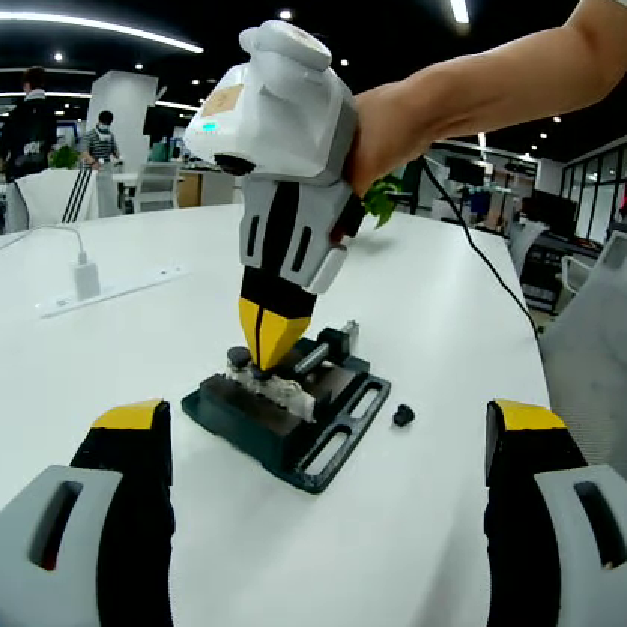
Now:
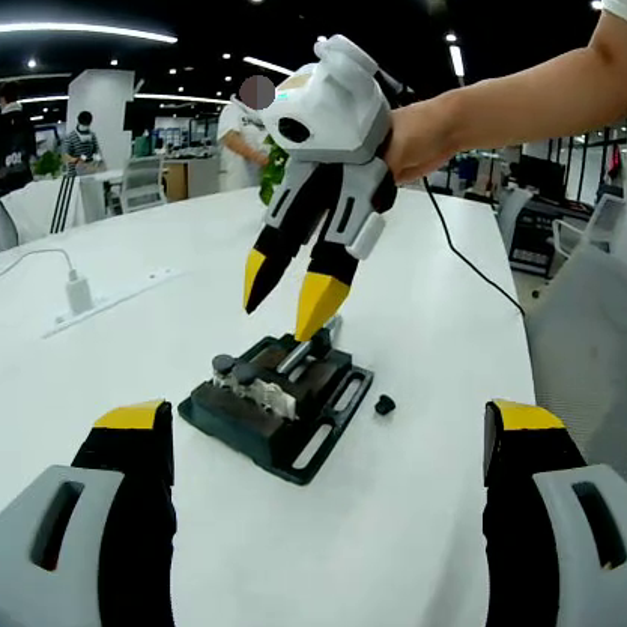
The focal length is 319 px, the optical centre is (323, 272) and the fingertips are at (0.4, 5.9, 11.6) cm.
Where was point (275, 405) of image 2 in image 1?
[291, 404]
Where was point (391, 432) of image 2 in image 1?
[409, 441]
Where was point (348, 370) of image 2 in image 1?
[365, 379]
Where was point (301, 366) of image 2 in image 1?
[317, 369]
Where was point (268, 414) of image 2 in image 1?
[283, 413]
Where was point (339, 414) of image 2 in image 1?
[356, 421]
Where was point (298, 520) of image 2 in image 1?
[306, 525]
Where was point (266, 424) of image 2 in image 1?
[281, 424]
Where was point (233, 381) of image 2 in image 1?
[248, 375]
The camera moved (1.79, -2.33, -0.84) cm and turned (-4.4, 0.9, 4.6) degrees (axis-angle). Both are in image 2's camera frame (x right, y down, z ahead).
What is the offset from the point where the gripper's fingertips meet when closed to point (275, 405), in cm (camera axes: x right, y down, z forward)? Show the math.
Same point in image 1: (291, 404)
Lens distortion: too large to triangulate
Estimated depth ≈ 22.3 cm
Right of the camera ≈ -3.6 cm
Down from the camera ≈ 10.0 cm
From the fingertips = (right, down, depth) - fingertips = (-3.6, 10.0, 22.3) - (0.4, 5.9, 11.6) = (-4.0, 4.1, 10.7) cm
Is that point where the fingertips would close? no
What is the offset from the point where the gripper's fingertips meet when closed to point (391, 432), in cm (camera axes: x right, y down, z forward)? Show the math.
Same point in image 1: (409, 441)
Lens distortion: too large to triangulate
Estimated depth ≈ 25.3 cm
Right of the camera ≈ 6.1 cm
Down from the camera ≈ 14.2 cm
From the fingertips = (right, down, depth) - fingertips = (6.1, 14.2, 25.3) - (0.4, 5.9, 11.6) = (5.7, 8.3, 13.7) cm
Is that point where the fingertips would close? no
